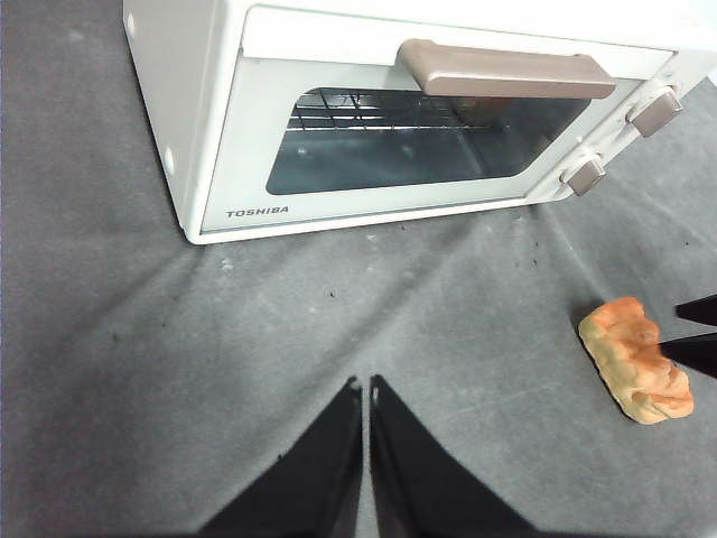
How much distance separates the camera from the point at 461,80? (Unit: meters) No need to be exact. 0.24 meters from the camera.
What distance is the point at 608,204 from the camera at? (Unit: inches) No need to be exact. Maybe 23 inches.
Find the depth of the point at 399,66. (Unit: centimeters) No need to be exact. Approximately 25 centimeters.
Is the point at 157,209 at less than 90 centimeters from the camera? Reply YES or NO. YES.
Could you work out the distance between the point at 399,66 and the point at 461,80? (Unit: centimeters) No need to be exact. About 3 centimeters apart.
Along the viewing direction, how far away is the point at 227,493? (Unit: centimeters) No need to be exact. Looks like 29 centimeters.
